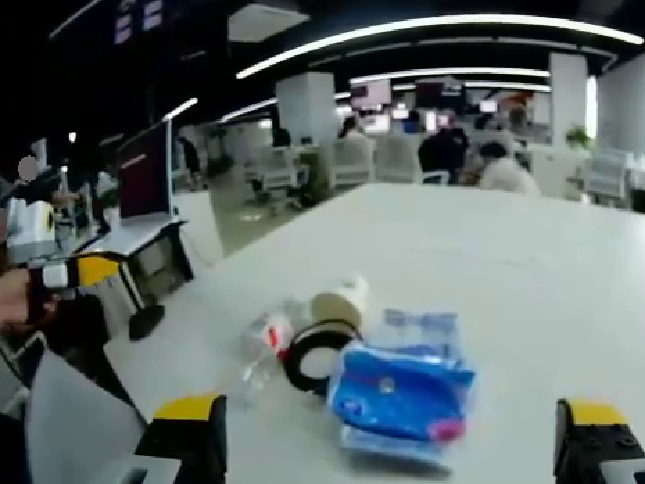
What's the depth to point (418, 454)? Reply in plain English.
0.19 m or so.
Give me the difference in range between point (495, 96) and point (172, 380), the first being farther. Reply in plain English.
4.10 m behind.
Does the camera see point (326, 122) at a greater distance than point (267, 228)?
yes
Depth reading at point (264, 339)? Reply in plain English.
Around 0.34 m.
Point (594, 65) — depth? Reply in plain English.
I'd estimate 2.87 m.
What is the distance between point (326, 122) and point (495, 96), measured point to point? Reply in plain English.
I'd say 3.41 m.
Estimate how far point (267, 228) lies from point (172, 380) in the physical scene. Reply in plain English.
About 3.24 m apart.
